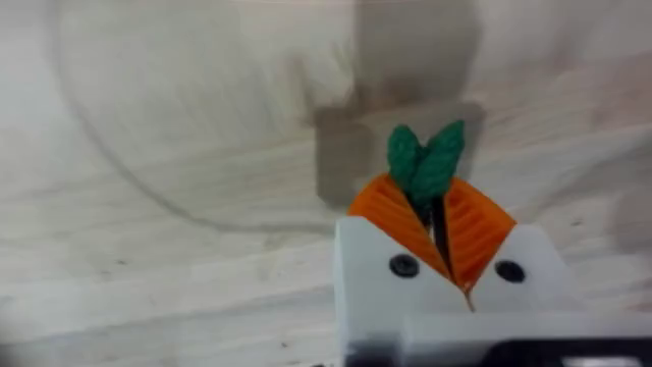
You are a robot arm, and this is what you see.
the spot at pixel (153, 202) camera range: 0.270 m
measured depth of the spot at pixel (69, 196): 0.268 m
measured distance the spot at pixel (528, 163) to the spot at pixel (69, 196): 0.326 m
the spot at pixel (36, 134) ↔ the spot at pixel (200, 138) distance: 0.110 m
distance between the spot at pixel (51, 315) and the spot at pixel (224, 230): 0.173 m
the spot at pixel (200, 138) depth: 0.251 m
